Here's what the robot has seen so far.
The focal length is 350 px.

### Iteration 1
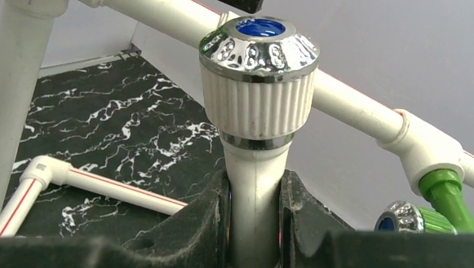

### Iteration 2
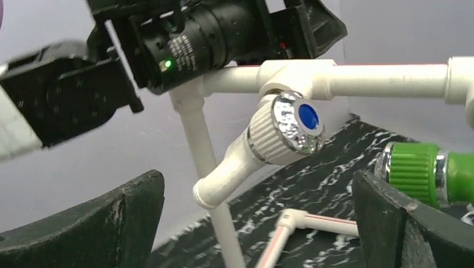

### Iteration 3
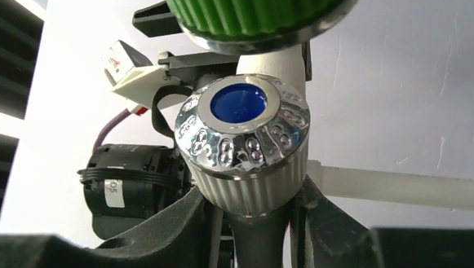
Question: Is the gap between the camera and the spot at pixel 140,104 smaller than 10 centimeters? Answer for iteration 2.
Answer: nope

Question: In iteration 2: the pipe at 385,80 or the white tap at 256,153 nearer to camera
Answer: the white tap

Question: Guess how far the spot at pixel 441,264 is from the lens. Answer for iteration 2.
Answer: 7 centimeters

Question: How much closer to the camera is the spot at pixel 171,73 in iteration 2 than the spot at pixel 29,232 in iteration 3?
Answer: 43 centimeters

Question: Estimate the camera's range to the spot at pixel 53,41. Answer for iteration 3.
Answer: 79 centimeters

